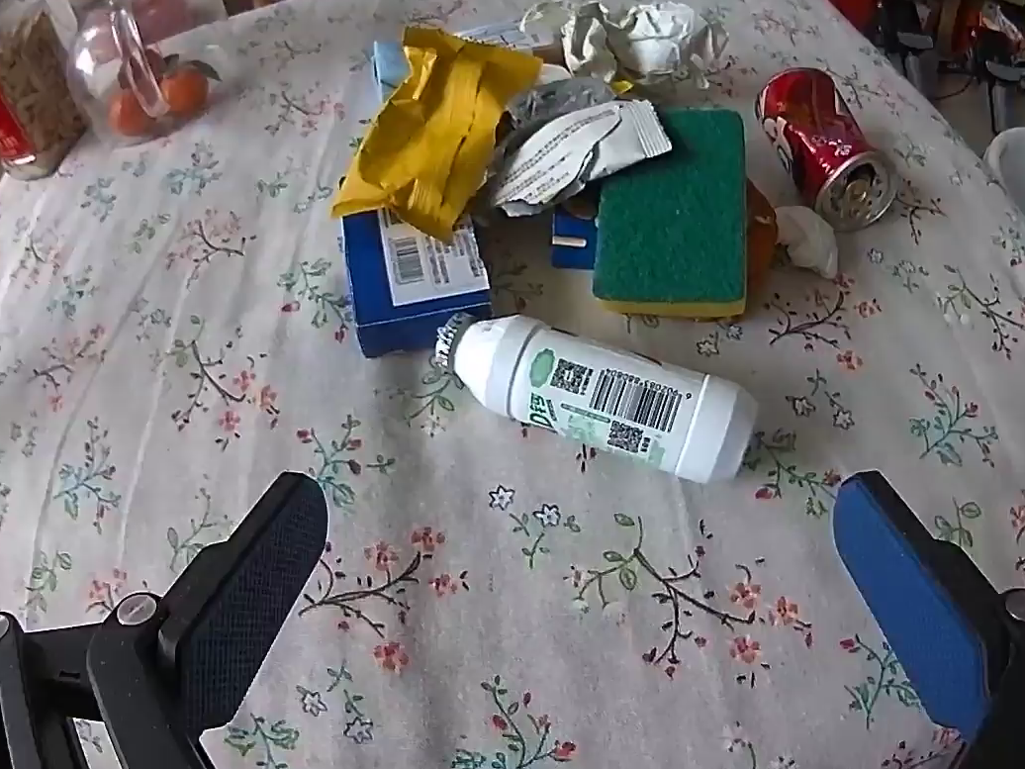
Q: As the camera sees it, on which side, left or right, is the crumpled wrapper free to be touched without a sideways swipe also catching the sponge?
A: left
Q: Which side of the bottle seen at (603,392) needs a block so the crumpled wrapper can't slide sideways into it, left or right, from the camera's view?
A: left
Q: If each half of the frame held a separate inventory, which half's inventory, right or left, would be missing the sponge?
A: left
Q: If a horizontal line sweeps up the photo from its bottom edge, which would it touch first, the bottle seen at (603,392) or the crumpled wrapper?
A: the bottle
